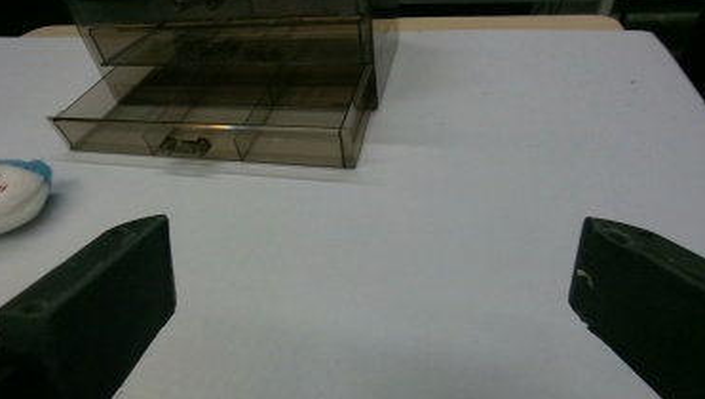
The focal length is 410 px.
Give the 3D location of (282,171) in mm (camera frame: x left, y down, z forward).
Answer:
(46, -18, 271)

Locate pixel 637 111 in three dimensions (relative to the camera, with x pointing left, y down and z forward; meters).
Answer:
(-0.193, -0.060, 0.287)

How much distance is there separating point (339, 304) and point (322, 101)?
185 millimetres

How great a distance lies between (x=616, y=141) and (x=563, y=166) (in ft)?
0.146

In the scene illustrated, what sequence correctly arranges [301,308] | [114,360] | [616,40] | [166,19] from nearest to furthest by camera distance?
[114,360] → [301,308] → [166,19] → [616,40]

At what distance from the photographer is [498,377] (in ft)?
0.534

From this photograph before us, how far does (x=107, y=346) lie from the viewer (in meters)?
0.066

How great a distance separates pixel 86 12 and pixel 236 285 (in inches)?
9.97

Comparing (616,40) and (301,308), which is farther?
(616,40)

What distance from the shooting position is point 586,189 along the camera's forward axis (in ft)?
0.774

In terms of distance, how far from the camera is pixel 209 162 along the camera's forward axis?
285 millimetres

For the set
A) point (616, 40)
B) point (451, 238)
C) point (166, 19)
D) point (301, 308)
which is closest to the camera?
point (301, 308)

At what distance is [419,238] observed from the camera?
21.9 cm

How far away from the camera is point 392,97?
1.080 feet

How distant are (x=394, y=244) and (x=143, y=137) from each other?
19.3 centimetres

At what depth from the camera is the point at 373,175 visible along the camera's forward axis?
0.260m

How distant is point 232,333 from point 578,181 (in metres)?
0.204

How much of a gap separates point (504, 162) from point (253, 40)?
18.9cm

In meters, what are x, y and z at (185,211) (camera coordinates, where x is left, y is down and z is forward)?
(0.103, 0.008, 0.249)

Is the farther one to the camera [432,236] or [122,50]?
[122,50]

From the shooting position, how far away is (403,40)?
410 mm

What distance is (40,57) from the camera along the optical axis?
0.476 m

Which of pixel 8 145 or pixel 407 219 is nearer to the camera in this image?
pixel 407 219
